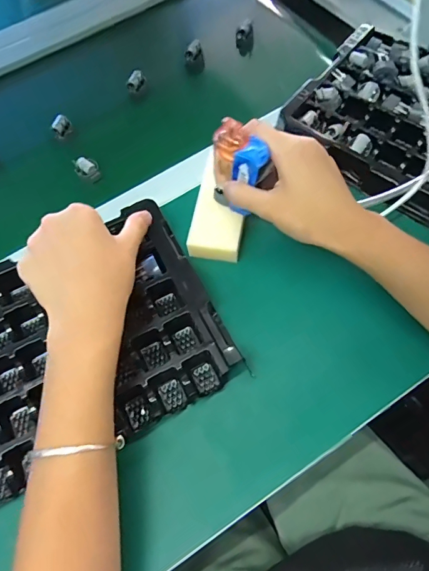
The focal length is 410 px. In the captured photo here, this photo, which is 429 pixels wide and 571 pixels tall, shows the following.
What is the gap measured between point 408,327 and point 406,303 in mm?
23

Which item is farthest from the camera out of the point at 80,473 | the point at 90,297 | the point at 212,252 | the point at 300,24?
the point at 300,24

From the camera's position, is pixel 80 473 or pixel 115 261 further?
pixel 115 261

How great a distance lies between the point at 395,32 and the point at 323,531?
662mm

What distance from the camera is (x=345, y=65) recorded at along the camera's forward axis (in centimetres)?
48.5

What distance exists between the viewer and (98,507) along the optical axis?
266 mm

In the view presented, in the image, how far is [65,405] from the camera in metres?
0.28

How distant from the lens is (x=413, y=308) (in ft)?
1.17

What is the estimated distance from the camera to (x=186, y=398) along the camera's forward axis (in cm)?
36.2

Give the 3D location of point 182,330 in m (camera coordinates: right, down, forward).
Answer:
(-0.030, 0.043, 0.386)

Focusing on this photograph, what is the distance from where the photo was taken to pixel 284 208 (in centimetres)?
34.8

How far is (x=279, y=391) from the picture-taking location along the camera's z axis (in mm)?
375

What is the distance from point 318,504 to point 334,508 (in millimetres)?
17

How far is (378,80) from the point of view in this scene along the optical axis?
18.76 inches

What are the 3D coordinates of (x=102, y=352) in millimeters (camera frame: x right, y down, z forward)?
(-82, 49, 298)

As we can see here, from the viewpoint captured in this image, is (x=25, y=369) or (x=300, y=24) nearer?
(x=25, y=369)

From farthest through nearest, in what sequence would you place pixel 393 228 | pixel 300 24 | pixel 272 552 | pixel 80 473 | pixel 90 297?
pixel 300 24 → pixel 272 552 → pixel 393 228 → pixel 90 297 → pixel 80 473

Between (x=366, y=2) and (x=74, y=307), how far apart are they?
2.062ft

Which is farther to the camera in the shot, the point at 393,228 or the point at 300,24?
the point at 300,24

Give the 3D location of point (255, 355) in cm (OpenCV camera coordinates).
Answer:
(3.9, 6.7, 39.1)

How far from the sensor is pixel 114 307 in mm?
311

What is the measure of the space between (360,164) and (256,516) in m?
0.43

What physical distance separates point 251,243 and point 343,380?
15.8cm
